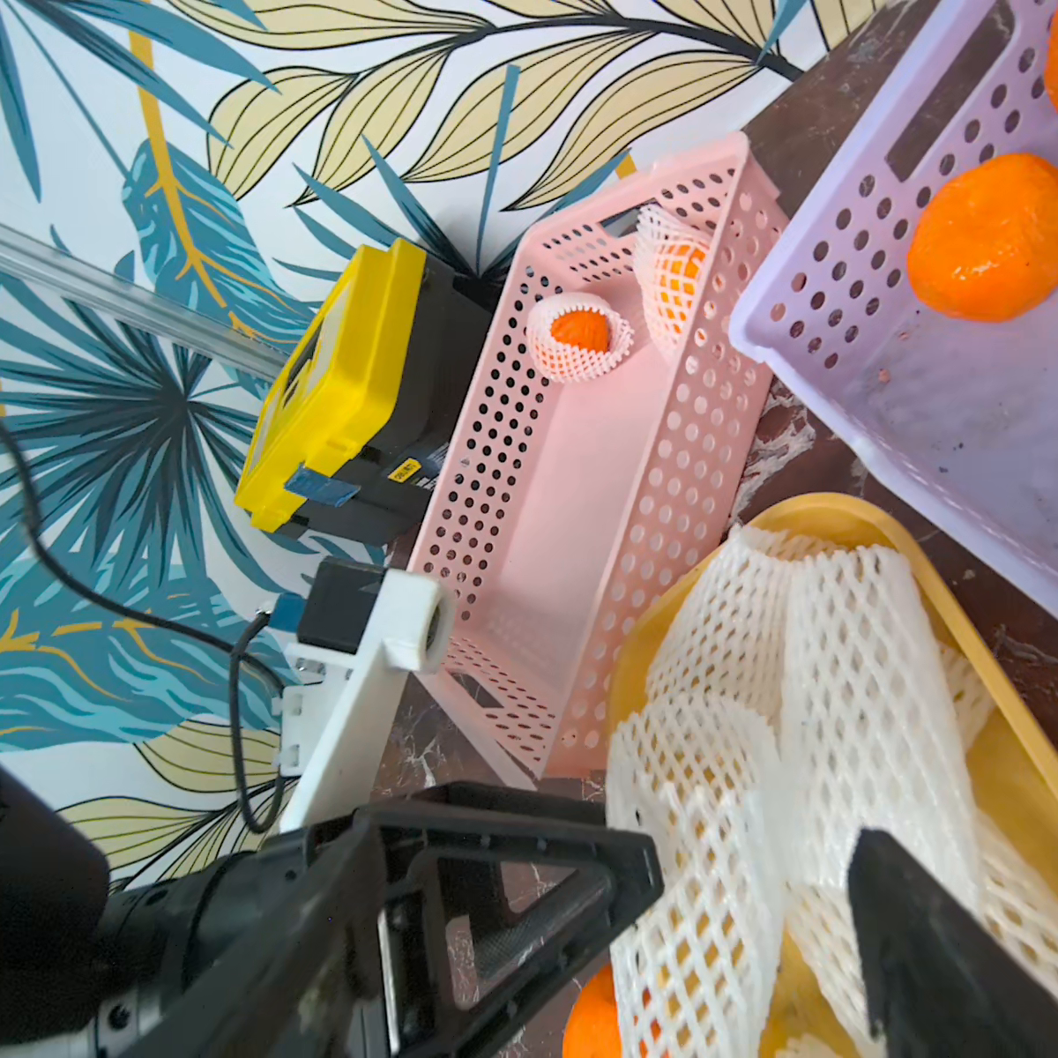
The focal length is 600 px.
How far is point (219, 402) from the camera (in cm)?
76.2
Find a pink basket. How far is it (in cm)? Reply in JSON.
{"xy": [585, 494], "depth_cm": 47.5}
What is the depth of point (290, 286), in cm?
69.2
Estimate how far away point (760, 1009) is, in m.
0.182
